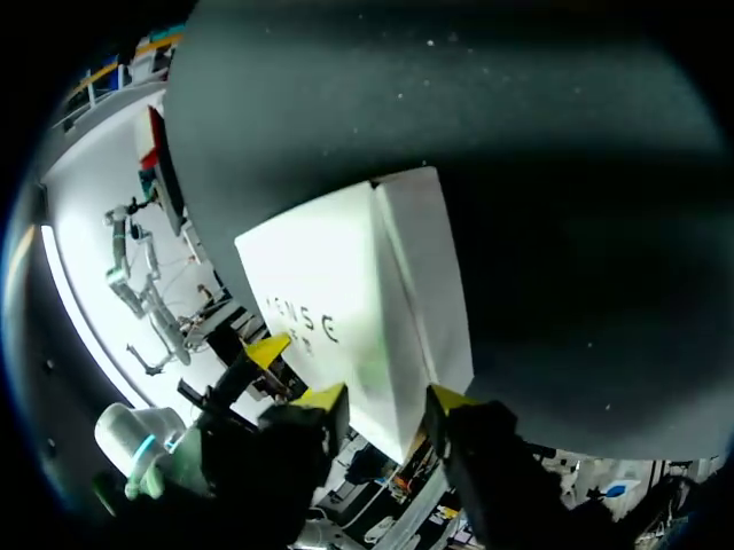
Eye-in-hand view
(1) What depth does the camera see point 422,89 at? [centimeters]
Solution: 7.2 cm.
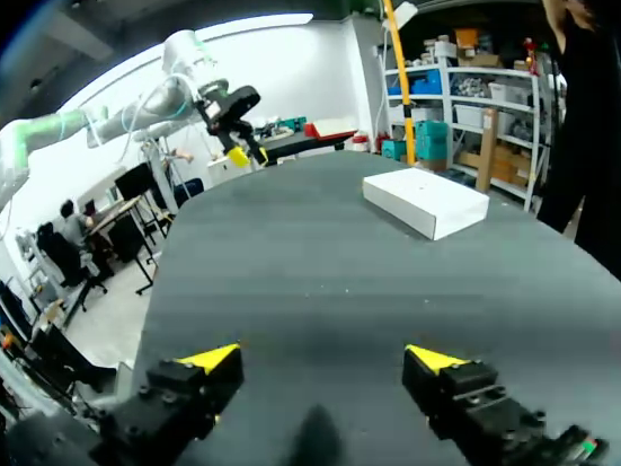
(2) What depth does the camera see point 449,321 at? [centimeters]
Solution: 19.5 cm.
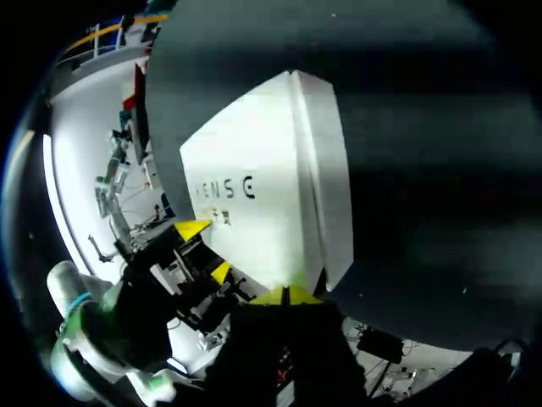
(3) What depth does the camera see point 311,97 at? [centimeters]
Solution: 7.8 cm.
